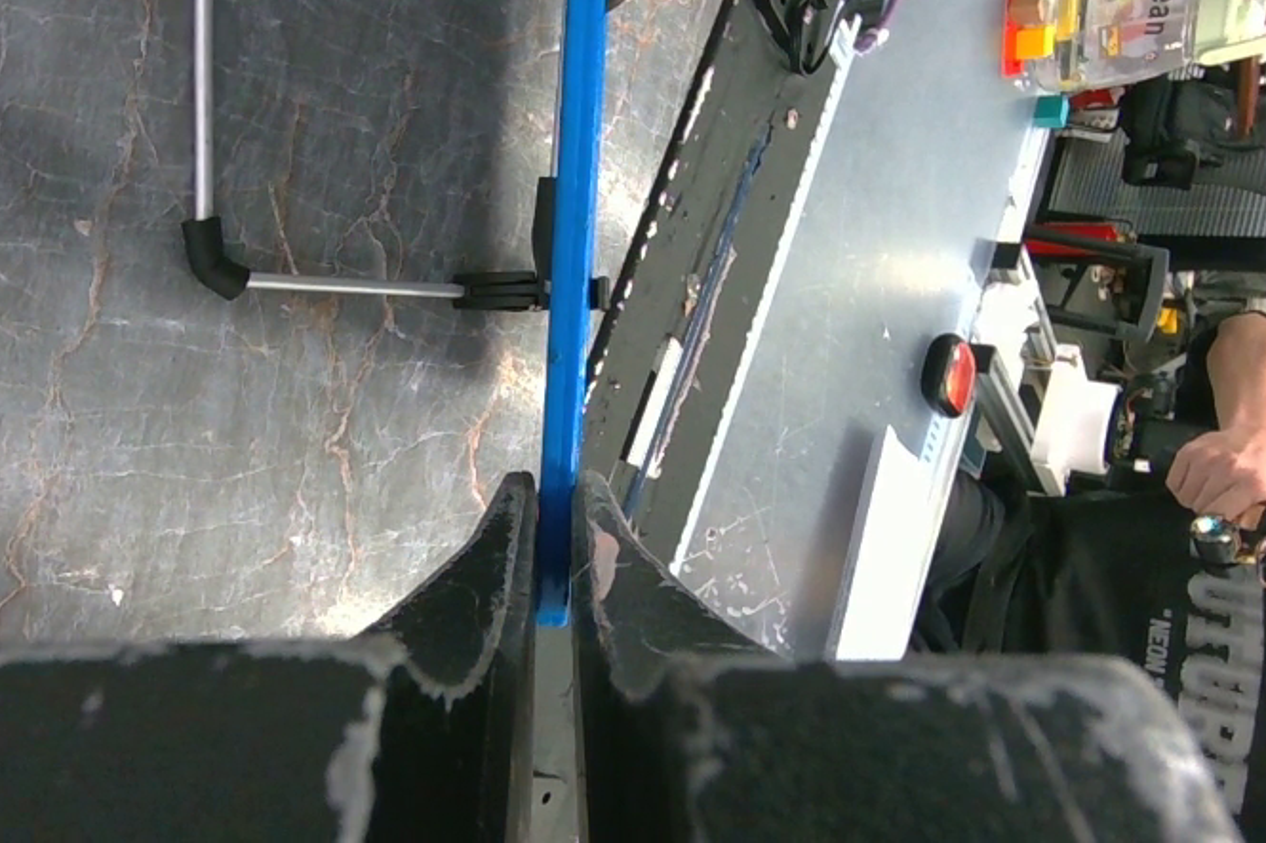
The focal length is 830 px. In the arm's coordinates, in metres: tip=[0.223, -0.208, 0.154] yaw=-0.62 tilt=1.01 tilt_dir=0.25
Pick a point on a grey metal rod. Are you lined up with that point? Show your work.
Grey metal rod: at (275, 282)
Where the gripper would land, going straight down: (209, 390)
Gap right in the picture ≈ 0.022 m
Gap up in the picture ≈ 0.031 m
Picture right, in the arm's axes = (cos(yaw), sin(yaw)) = (cos(-0.62), sin(-0.62)) = (0.814, -0.581)
Picture up, in the arm's axes = (-sin(yaw), cos(yaw)) = (0.581, 0.814)
Move = gap right · picture right + gap up · picture up = 0.022 · (0.814, -0.581) + 0.031 · (0.581, 0.814) = (0.036, 0.012) m
Target = tip + move = (0.223, -0.208) + (0.036, 0.012) = (0.259, -0.196) m
Length of the move = √(0.036² + 0.012²) = 0.038 m
Lined up (within 0.02 m)? 0.038 ≥ 0.02, so no
